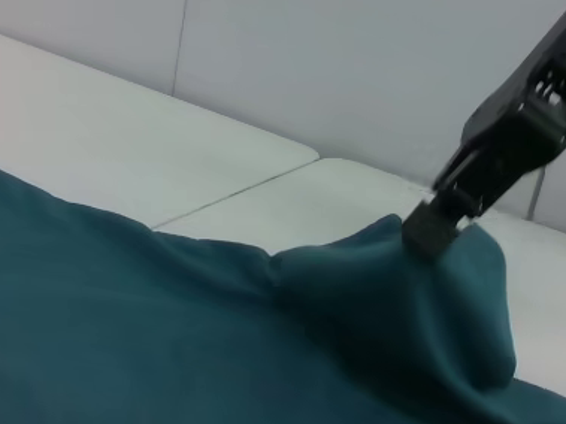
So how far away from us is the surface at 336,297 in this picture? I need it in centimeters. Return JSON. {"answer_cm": 51.1}
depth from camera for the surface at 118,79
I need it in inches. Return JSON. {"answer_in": 38.2}
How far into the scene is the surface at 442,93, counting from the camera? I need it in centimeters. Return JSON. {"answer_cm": 81.8}
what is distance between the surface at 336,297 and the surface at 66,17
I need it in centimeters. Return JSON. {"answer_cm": 62.0}
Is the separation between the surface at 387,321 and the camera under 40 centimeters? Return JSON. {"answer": false}
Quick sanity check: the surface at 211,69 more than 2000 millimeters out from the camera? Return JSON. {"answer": false}
